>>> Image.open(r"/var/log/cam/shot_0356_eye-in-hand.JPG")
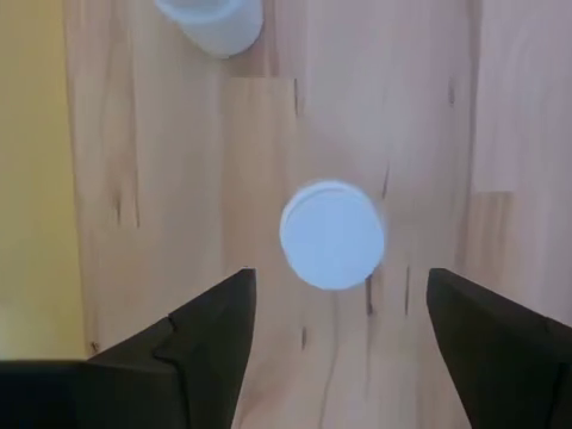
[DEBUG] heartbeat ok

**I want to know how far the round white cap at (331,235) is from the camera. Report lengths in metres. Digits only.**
0.135

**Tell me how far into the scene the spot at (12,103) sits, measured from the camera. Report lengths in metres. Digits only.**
0.205

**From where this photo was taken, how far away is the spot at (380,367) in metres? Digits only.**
0.214

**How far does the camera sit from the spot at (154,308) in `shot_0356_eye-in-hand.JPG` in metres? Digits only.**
0.216

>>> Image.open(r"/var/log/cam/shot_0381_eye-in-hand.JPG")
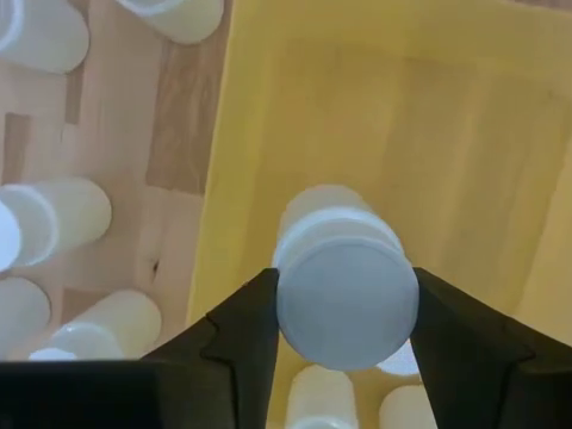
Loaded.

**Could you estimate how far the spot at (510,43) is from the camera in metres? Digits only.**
0.199

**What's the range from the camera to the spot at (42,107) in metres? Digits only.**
0.232

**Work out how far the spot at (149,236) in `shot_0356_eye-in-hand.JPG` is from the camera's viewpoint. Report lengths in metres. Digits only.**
0.211

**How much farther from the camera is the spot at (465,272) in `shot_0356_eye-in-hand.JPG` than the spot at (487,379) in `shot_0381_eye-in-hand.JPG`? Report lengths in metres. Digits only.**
0.141

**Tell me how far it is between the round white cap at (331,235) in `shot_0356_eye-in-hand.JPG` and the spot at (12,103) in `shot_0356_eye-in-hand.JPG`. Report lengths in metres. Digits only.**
0.182

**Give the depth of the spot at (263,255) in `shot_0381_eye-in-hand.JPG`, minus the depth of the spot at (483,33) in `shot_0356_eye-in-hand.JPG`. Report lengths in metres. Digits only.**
0.044

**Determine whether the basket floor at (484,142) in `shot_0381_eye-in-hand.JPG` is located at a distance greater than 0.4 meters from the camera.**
No

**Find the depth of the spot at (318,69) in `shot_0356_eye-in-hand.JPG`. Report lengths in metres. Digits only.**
0.194

